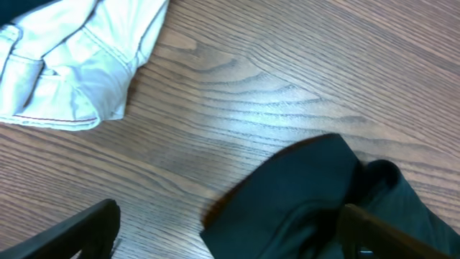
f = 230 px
(1) Say the depth of the dark fabric at pixel 274,223.
Solution: About 0.230 m
(2) Lining up with the dark fabric at pixel 274,223 — what's the left/right and up/down move for the gripper?
Solution: Right: 0.043 m, down: 0.112 m
